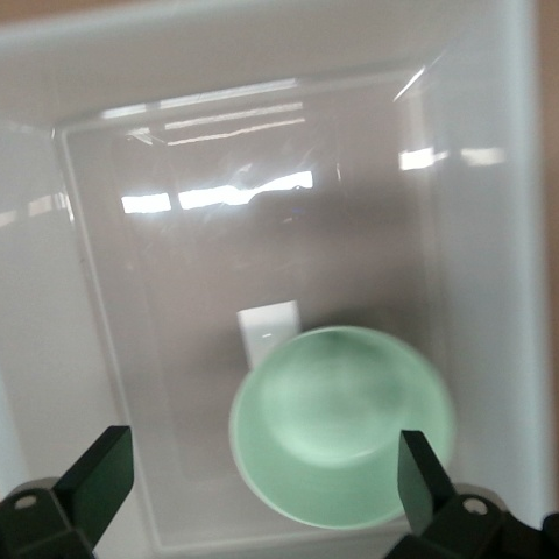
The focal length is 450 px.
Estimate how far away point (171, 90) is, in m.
0.248
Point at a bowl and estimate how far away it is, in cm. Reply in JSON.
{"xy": [341, 425], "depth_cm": 29.3}
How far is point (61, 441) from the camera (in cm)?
24.1
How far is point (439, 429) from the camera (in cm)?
25.1
